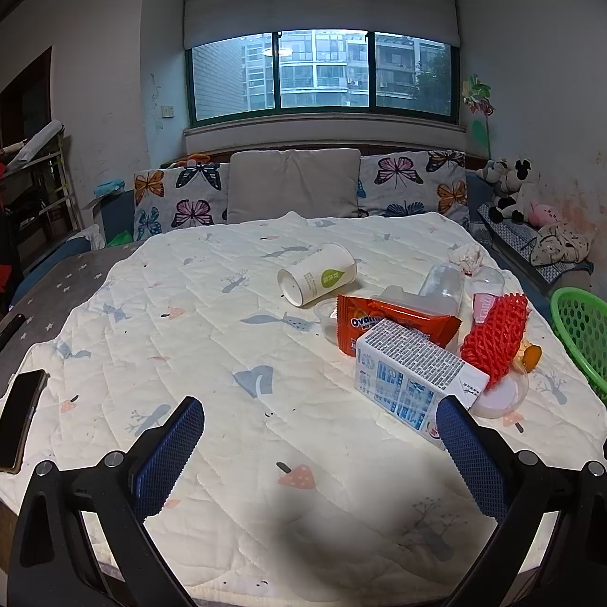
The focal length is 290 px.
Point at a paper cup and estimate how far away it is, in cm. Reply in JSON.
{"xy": [330, 268], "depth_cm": 35.7}
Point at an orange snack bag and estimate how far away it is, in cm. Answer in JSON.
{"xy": [358, 315], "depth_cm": 26.2}
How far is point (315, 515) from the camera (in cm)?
17.5
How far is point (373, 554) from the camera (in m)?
0.148
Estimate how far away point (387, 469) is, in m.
0.202
